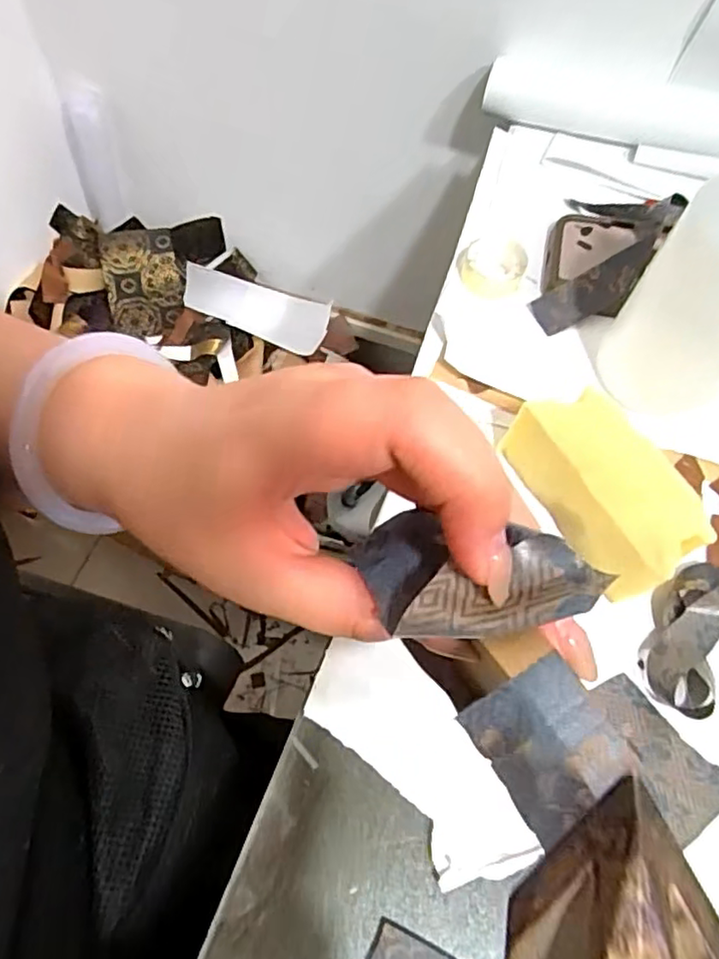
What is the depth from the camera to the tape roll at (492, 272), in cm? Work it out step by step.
Opposite edges: (456, 265), (527, 265)
Physical size across the view ~ 4.9 cm
Size in pixels = 527 - 456 = 71 px
Focal length ~ 630 px
Depth = focal length * physical size / size in pixels = 630 * 4.9 / 71 = 43.5 cm
